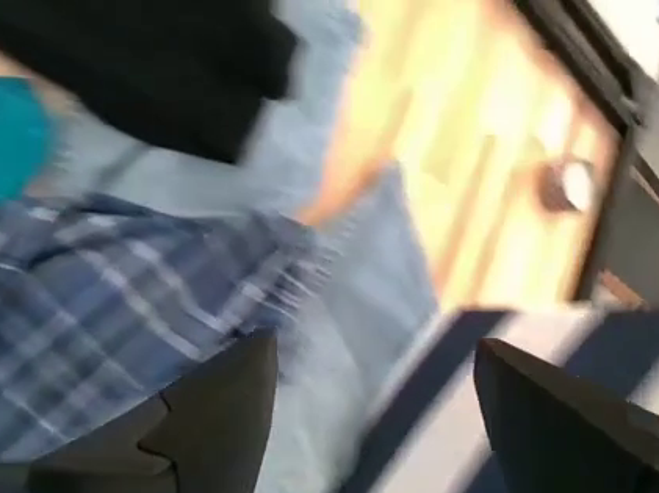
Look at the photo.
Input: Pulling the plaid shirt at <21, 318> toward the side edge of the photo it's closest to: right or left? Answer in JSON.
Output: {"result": "left"}
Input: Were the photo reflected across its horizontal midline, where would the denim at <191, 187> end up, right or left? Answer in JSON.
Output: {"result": "left"}
